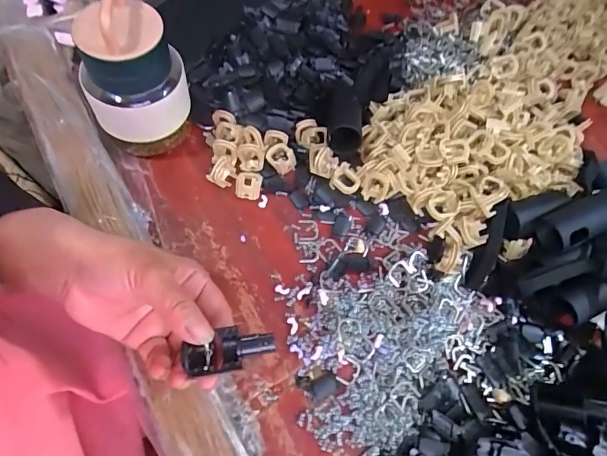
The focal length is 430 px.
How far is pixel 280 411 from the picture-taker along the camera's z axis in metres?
0.306

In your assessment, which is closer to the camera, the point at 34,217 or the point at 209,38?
the point at 34,217

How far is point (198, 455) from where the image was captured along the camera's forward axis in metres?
0.276

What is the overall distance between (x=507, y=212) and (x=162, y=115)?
0.293 m

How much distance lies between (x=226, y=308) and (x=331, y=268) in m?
0.104

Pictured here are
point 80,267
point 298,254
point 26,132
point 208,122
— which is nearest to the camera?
point 80,267

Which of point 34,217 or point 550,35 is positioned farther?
point 550,35

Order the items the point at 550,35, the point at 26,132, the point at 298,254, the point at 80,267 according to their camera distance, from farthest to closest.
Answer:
1. the point at 26,132
2. the point at 550,35
3. the point at 298,254
4. the point at 80,267

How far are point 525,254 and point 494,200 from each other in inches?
2.43

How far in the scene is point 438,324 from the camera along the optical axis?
33.5cm

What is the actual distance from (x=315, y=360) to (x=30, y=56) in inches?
14.70

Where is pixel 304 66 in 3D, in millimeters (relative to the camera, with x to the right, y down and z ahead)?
(1, -152, 406)

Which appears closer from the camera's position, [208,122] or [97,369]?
[97,369]

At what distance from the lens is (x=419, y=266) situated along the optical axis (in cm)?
35.8

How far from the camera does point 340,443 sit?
0.298 m

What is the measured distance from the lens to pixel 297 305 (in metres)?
0.338

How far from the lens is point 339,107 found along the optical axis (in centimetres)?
39.1

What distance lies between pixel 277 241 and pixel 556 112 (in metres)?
0.301

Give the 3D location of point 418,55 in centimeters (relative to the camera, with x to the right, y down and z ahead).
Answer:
(11.8, -17.6, 44.0)

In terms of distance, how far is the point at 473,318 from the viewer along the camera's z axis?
0.343m

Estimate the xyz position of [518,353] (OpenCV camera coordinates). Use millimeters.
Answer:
(164, 95, 328)

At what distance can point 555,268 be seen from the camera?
33.3 centimetres

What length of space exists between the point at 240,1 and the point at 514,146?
0.958ft
